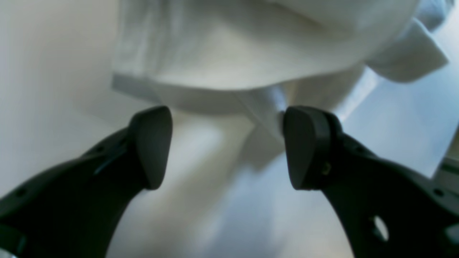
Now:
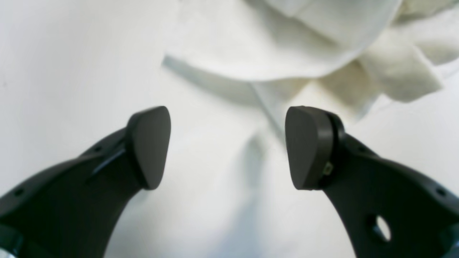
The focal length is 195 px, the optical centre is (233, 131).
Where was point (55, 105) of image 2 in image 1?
out of view
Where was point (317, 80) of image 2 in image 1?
[280, 85]
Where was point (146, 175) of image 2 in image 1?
on the gripper
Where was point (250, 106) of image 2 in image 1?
[205, 122]
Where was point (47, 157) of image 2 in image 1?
out of view
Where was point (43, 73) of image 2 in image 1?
out of view
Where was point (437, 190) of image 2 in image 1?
on the gripper
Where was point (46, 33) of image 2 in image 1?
out of view
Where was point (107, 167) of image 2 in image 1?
on the gripper
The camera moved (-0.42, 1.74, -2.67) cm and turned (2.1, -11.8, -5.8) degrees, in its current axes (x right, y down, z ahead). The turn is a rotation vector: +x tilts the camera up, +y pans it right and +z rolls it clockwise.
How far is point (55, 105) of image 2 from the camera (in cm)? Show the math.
Match in image 1: out of view, so can't triangulate
Estimated depth ≈ 14.2 cm
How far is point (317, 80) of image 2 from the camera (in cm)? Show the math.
Match in image 1: (280, 85)
Lens distortion: small
Corrected for the turn = (280, 85) rotated by (-2.1, 11.8, 5.8) degrees = (329, 97)
Parallax in y = 97 - 80 = 17 px
Pixels from centre = 97 - 131 = -34 px
Depth = (focal length · move down - pixels from centre · move ahead) / parallax = (195 · 1.74 - (-34) · (-2.67)) / 17 = (339.3 - 90.78) / 17 = 248.52 / 17 = 14.6 cm
